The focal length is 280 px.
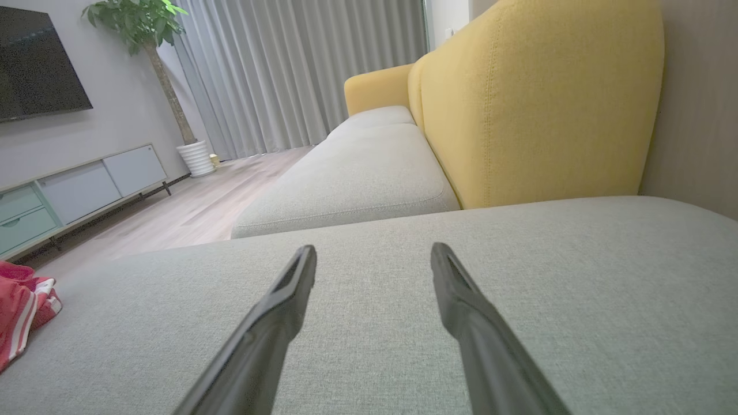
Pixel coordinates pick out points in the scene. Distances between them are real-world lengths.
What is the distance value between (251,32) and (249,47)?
16.3 cm

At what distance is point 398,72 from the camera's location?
2.57 meters

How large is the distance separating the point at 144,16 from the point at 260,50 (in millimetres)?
1174

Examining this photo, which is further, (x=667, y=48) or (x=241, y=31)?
(x=241, y=31)

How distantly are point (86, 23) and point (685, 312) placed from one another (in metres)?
4.02

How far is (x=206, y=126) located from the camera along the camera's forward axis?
384.4 cm

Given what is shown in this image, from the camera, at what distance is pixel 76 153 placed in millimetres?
2222

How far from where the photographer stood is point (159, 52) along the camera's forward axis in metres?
3.21

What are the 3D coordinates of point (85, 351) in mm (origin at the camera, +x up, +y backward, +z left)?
(-132, -295, 310)

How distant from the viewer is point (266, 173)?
2759 mm

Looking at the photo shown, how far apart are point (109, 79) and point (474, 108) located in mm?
3538

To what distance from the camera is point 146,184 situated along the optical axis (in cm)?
243.1

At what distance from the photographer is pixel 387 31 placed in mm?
3209

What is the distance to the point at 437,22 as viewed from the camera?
96.99 inches

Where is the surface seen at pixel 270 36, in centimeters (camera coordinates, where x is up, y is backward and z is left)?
(231.2, -331.3, 117.1)

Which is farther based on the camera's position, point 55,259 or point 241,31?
point 241,31

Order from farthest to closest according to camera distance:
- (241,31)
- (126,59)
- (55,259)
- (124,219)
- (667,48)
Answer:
(241,31)
(126,59)
(124,219)
(55,259)
(667,48)
